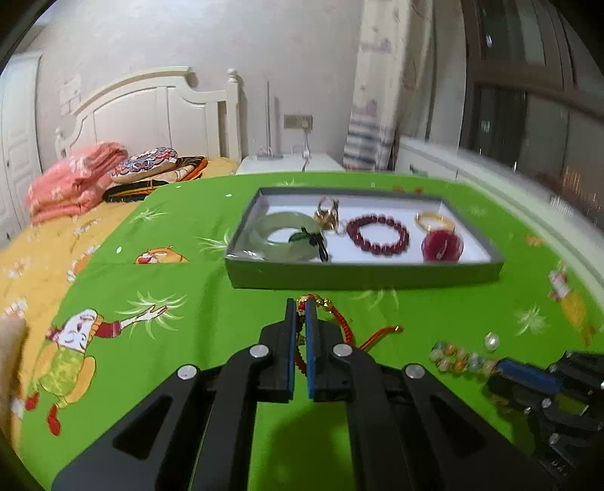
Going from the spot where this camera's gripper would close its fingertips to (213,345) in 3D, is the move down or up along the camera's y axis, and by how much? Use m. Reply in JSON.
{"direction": "down", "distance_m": 0.036}

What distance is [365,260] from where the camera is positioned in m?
0.235

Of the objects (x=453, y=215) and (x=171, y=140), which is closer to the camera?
(x=453, y=215)

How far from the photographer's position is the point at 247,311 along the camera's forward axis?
18.2 cm

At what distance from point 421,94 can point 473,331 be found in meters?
1.039

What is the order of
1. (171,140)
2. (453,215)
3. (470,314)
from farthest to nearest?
(171,140) > (453,215) > (470,314)

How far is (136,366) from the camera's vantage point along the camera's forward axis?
5.00 inches

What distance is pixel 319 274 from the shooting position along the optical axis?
0.191 metres

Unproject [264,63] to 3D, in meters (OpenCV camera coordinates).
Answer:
(-0.212, -1.069, 1.022)

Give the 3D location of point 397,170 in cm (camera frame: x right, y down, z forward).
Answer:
(42.9, -34.5, 93.6)

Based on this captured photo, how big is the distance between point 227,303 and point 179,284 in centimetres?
5.8

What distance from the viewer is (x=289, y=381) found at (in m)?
0.070

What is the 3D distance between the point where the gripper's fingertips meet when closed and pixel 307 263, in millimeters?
60

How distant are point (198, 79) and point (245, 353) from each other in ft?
4.965

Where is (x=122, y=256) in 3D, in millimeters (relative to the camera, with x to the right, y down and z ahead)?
(-230, 10, 235)

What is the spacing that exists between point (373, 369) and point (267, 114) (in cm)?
142.4

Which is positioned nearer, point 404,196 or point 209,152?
point 404,196

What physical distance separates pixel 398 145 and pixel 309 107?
0.635 metres

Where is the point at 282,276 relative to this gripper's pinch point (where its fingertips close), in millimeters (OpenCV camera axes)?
(-15, -12, 63)

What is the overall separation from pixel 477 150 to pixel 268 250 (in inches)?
48.98

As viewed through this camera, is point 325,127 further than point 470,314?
Yes

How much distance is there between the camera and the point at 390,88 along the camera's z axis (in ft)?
2.490

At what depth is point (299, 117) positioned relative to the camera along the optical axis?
124.5cm

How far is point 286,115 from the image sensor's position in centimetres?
122.9

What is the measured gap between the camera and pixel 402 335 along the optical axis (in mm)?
161

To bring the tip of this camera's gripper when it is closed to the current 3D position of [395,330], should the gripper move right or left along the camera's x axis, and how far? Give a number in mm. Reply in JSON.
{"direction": "right", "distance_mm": 74}

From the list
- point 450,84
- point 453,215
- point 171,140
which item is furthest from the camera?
point 171,140
